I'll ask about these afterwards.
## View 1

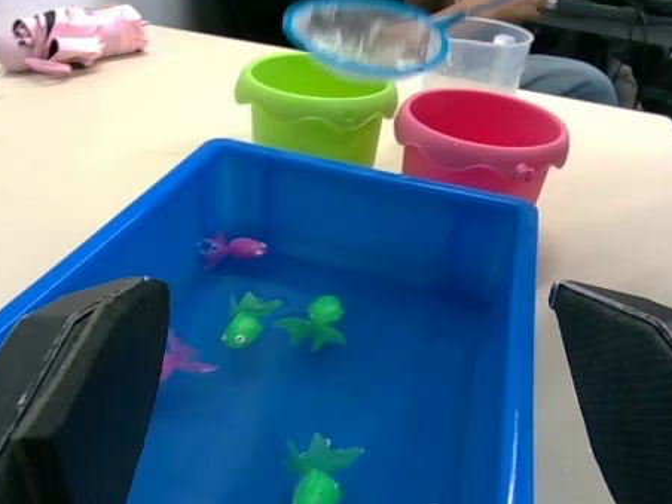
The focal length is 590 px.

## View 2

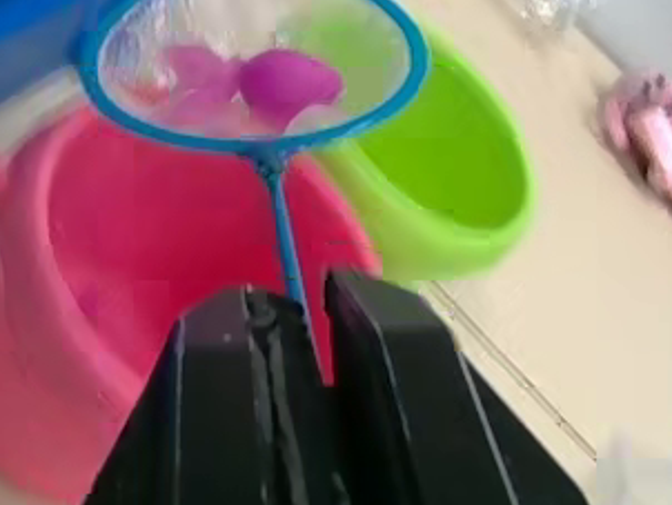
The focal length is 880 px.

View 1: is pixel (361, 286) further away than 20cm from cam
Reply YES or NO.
YES
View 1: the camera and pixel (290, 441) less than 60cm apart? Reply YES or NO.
YES
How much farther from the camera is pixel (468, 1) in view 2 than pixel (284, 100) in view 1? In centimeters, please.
27.8
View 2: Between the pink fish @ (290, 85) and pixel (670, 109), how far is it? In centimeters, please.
59.4
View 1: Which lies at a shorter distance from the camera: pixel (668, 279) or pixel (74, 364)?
pixel (74, 364)
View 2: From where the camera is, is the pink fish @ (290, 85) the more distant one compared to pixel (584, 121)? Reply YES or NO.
NO
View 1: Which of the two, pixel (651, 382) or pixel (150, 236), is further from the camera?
pixel (150, 236)
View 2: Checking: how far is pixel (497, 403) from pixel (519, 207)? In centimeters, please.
29.9
